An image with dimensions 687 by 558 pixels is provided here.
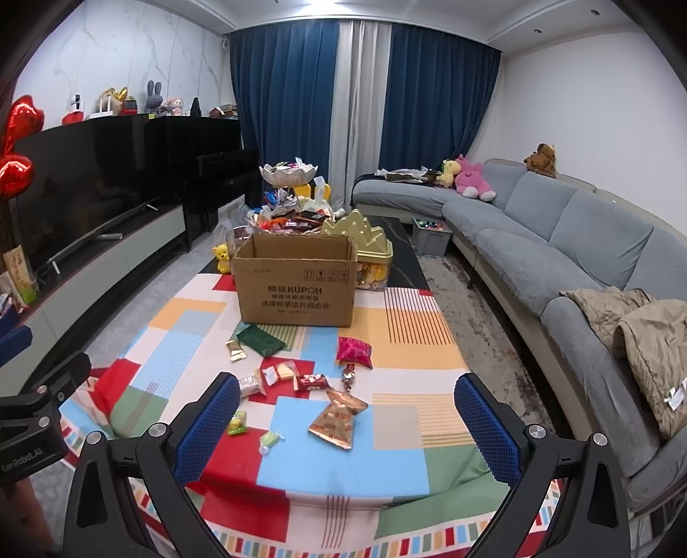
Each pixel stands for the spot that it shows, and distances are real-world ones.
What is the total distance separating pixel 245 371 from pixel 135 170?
6.157 ft

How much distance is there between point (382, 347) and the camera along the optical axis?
0.508 meters

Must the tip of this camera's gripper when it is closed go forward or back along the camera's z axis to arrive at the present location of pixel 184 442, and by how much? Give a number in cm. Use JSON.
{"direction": "back", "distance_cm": 6.9}

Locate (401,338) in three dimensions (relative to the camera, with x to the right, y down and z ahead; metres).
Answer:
(0.111, 0.087, 0.537)

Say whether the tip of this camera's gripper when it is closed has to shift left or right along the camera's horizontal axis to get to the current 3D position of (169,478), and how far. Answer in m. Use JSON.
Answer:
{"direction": "left", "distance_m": 0.047}

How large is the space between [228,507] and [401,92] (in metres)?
3.179

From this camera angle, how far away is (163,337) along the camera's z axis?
47.4 cm

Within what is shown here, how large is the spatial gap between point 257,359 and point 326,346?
5.24 inches

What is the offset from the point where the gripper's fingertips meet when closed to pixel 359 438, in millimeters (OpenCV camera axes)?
(16, 168, 212)

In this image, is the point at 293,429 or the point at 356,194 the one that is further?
the point at 356,194

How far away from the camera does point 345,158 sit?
2.555 m

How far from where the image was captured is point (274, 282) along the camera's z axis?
484mm

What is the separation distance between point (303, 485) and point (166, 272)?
1.781 m

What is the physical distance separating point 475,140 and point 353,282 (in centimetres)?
299.5

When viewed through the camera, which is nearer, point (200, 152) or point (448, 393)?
point (448, 393)

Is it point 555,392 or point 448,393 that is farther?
point 555,392

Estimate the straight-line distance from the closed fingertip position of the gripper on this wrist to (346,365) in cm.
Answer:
32.8

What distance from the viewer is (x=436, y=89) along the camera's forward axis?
2.095 metres

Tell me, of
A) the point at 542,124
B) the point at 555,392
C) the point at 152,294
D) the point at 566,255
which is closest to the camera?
the point at 555,392

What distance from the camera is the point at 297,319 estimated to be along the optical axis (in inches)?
20.92

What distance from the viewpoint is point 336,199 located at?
277.7 cm

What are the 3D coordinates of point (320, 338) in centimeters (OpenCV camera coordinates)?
(-5.4, 8.6, 52.1)

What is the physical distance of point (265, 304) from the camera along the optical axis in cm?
51.0

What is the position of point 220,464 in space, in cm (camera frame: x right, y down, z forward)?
(-17.4, 23.1, 27.7)

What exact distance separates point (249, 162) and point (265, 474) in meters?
2.802

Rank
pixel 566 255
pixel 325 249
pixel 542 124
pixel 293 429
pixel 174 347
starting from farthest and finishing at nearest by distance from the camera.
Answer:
1. pixel 542 124
2. pixel 566 255
3. pixel 325 249
4. pixel 174 347
5. pixel 293 429

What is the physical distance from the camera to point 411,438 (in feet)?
1.120
